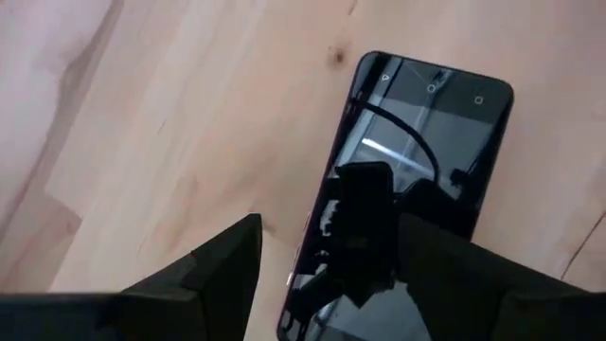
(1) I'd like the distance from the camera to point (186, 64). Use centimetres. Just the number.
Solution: 17.5
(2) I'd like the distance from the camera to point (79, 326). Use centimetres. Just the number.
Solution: 3.6
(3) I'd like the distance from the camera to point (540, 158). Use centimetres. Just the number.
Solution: 14.4
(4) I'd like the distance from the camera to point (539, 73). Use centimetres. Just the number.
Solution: 14.6
